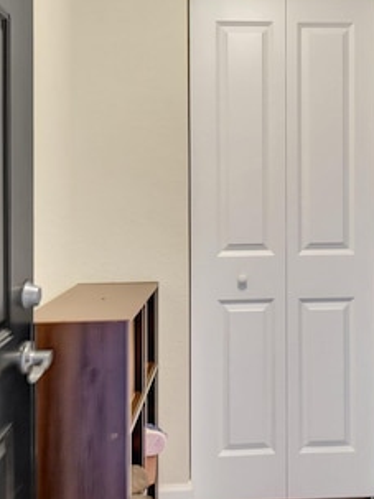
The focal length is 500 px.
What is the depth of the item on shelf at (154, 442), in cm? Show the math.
Endpoints: (151, 424), (151, 457)
Real size: about 11.4 cm
Size in the image = 457 - 424 = 33 px
Depth = focal length * real size / size in the image = 500 * 11.4 / 33 = 172.7 cm
